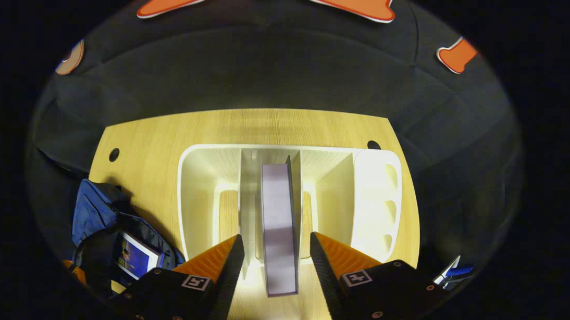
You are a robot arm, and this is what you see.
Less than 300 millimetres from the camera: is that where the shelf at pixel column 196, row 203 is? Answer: yes
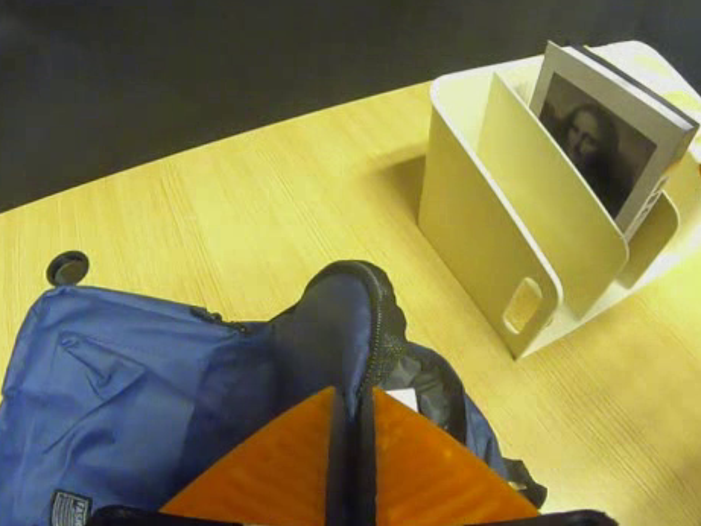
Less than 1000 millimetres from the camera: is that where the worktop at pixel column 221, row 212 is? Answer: yes
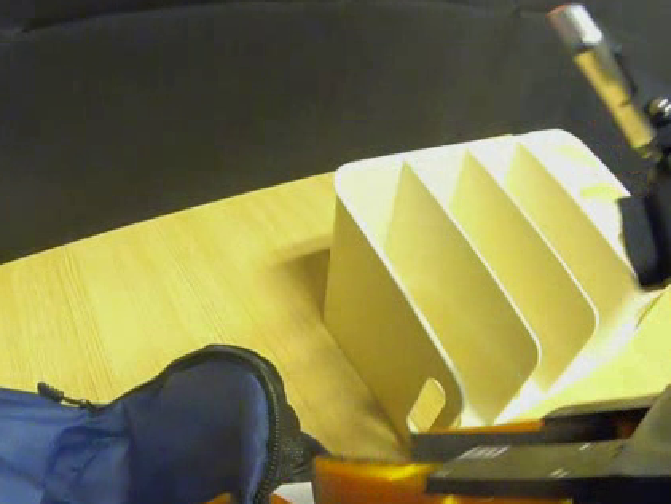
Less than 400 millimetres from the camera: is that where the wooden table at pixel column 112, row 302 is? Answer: no
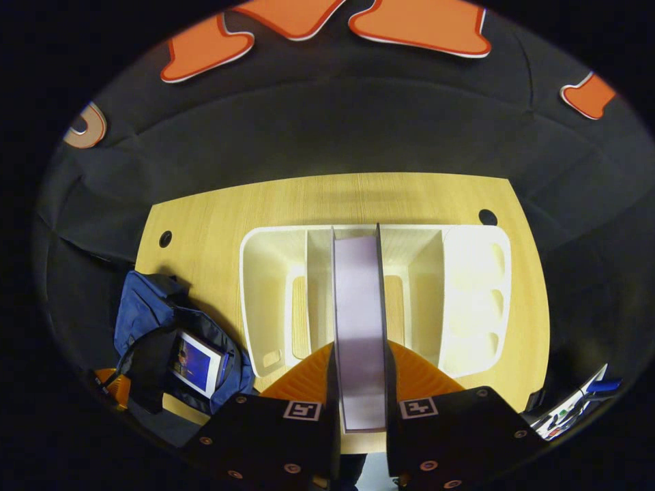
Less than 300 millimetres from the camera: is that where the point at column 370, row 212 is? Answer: no
